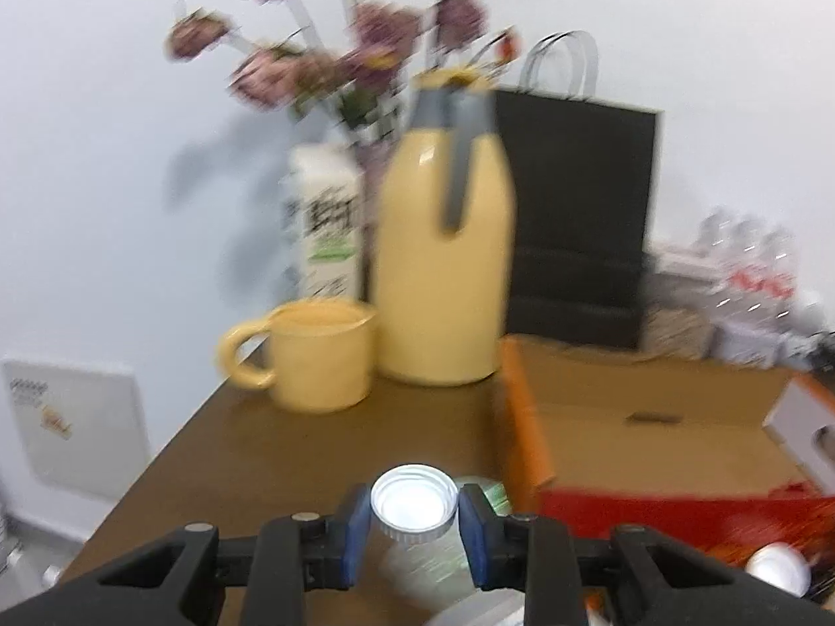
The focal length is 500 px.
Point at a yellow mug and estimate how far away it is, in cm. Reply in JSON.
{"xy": [314, 356], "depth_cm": 41.5}
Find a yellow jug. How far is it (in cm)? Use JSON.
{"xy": [443, 250], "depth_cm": 44.8}
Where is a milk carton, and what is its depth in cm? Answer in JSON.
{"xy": [327, 224], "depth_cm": 53.3}
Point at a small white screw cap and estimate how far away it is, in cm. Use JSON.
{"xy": [414, 506], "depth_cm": 14.2}
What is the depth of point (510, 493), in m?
0.32
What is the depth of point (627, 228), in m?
0.56
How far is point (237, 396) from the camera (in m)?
0.45
